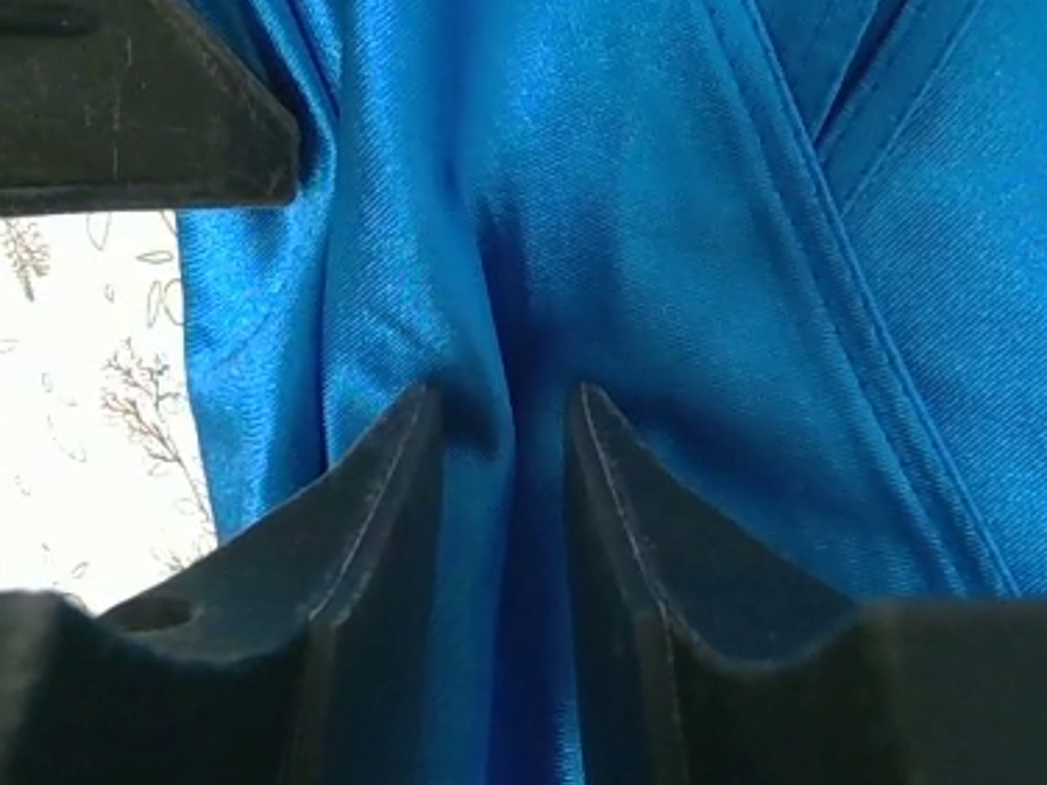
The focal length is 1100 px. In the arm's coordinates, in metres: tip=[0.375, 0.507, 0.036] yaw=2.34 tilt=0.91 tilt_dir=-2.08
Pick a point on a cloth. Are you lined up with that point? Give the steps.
Cloth: pixel (822, 23)
Going straight down, the gripper lands at: (500, 411)
Offset right in the image ≈ 0.042 m
Offset up in the image ≈ 0.051 m
Image right, in the arm's axes = (cos(yaw), sin(yaw)) = (cos(2.34), sin(2.34)) = (-0.696, 0.718)
Image up, in the arm's axes = (-sin(yaw), cos(yaw)) = (-0.718, -0.696)
Move = offset right × image right + offset up × image up = 0.042 × (-0.696, 0.718) + 0.051 × (-0.718, -0.696) = (-0.066, -0.005) m
Target = tip + move = (0.375, 0.507) + (-0.066, -0.005) = (0.309, 0.502) m
Length of the move = √((-0.066)² + (-0.005)²) = 0.066 m
Lined up (within 0.02 m)? 0.066 ≥ 0.02, so no
